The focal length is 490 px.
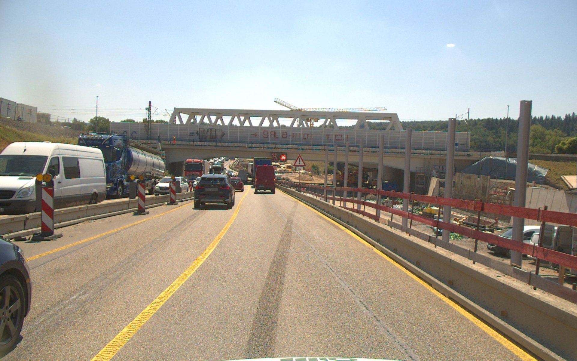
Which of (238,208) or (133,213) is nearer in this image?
(133,213)

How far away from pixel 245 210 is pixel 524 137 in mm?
12727

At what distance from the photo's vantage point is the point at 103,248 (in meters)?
10.2

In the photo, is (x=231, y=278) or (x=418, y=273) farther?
(x=418, y=273)

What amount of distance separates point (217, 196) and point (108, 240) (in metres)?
10.8

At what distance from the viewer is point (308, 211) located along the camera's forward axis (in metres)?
22.5

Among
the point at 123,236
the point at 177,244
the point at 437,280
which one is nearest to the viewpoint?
the point at 437,280

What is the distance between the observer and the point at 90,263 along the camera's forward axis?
852 centimetres

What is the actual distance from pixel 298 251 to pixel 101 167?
45.4 ft

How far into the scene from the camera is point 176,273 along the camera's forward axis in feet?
25.3

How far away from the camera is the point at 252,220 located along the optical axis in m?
17.7

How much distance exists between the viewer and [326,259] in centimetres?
918

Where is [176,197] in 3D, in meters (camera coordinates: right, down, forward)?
(-6.22, 0.99, 25.80)

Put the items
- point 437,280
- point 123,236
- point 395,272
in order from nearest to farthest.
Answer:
point 437,280 → point 395,272 → point 123,236

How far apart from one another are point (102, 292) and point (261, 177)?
3952 centimetres

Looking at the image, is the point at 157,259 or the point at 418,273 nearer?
the point at 418,273

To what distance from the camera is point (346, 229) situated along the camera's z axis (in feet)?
47.9

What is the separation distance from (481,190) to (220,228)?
56.5 metres

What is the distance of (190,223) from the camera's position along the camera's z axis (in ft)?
52.4

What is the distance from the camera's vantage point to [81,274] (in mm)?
7649

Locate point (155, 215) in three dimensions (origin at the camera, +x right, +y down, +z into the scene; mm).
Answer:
(-5250, 1387, 18470)

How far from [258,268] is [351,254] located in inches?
95.7

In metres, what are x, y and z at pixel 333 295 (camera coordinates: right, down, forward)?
(0.53, 1.47, 6.37)
